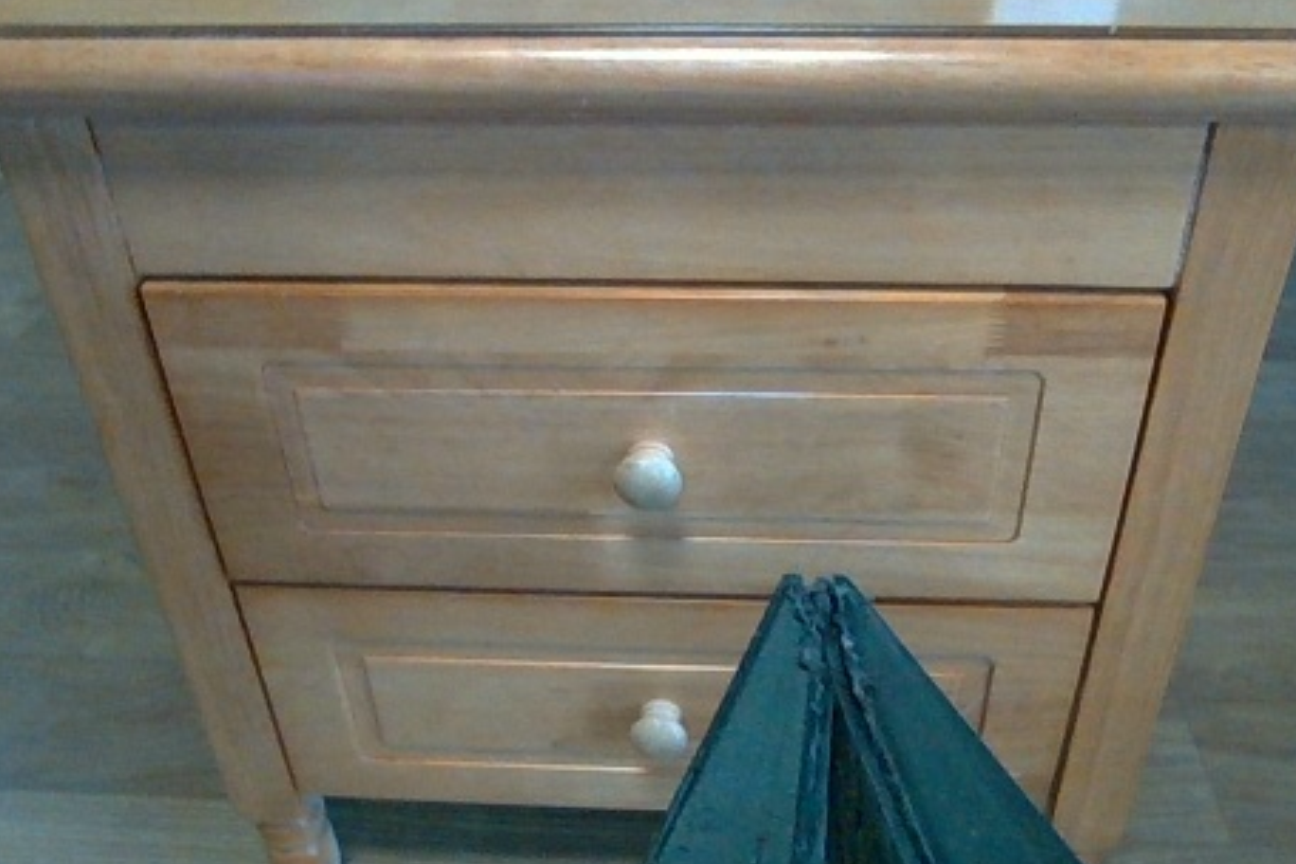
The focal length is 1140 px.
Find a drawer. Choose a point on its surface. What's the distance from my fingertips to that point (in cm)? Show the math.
Where the fingertips would meet: at (784, 603), depth: about 10.0 cm
Drawer: at (387, 433), depth: about 44.3 cm
Ahead = object depth - fingertip depth = 44.3 - 10.0 = 34.3 cm
Right of the fingertips: about -12.8 cm
Down from the fingertips: about 1.0 cm
Straight-line distance = sqrt(ahead^2 + right^2 + down^2) = sqrt(34.3^2 + (-12.8)^2 + 1.0^2) = 36.6 cm
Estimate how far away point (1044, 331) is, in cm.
40.3
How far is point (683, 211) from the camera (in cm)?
38.7
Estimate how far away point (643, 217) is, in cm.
38.9
